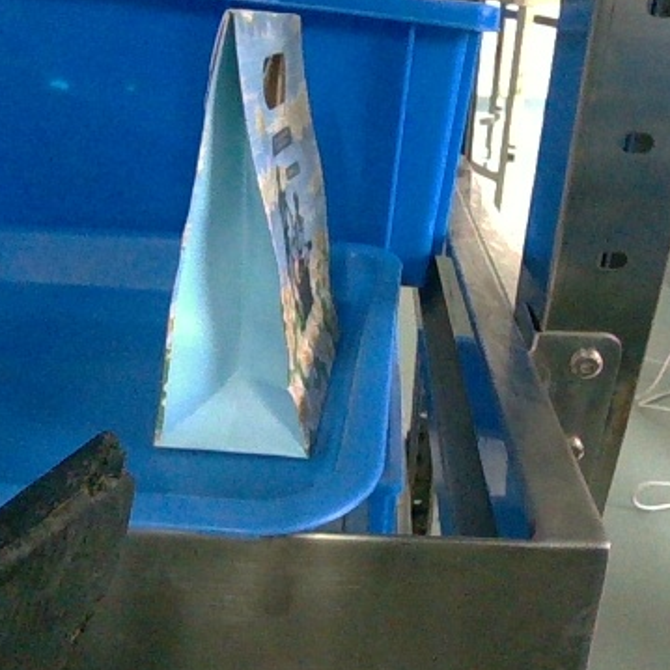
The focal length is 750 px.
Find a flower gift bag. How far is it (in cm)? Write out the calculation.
Location: (252, 321)
Opposite edges: (239, 451), (288, 15)
Apparent span = √((288 − 239)² + (451 − 15)²) = 439 px
Real span ≈ 17.4 cm
Distance = focal length × real span ÷ apparent span = 750 × 17.4 ÷ 439 = 29.7 cm
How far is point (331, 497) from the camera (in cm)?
21.1
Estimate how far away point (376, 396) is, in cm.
26.7
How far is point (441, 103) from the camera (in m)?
0.424
